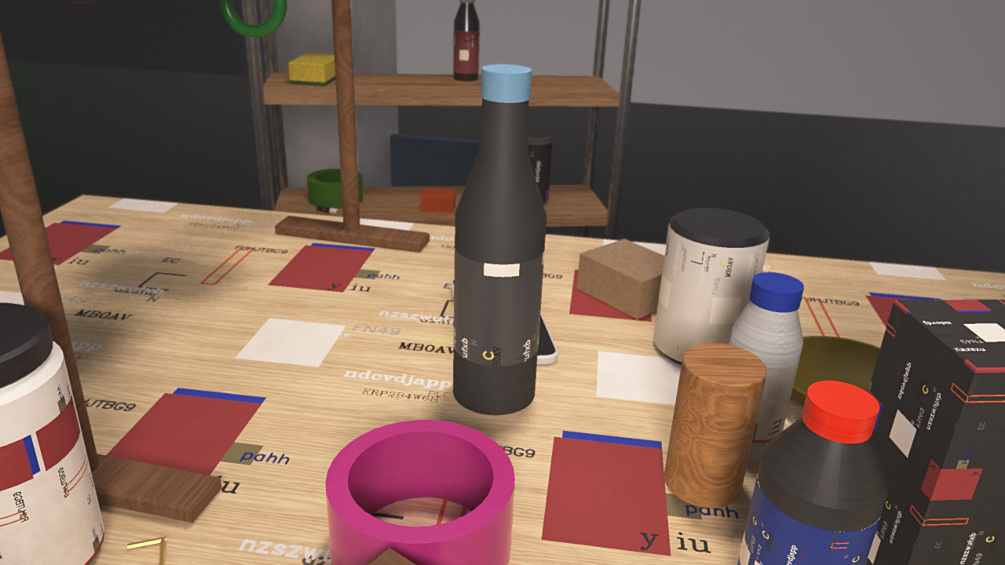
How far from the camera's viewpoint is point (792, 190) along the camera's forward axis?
10.884 feet

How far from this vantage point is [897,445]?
0.396 meters

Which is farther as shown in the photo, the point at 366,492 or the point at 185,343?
the point at 185,343

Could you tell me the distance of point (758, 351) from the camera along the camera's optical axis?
476 millimetres

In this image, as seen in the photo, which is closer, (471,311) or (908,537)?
(908,537)

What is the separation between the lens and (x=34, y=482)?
0.361m

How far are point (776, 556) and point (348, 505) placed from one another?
8.11 inches

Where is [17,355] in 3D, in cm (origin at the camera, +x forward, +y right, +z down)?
(34.2, -21.2, 3.2)

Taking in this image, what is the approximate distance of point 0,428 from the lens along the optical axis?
0.341 m

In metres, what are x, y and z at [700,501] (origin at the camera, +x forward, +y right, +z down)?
(0.464, 0.118, 0.130)

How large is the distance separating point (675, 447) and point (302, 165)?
216.5 centimetres

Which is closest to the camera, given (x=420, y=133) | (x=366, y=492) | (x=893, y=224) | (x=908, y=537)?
(x=908, y=537)

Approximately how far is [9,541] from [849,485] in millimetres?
382

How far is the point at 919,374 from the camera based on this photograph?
37.8cm

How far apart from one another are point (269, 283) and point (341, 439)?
252 millimetres

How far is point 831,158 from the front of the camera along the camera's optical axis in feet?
12.412

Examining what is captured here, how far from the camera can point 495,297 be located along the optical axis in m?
0.504
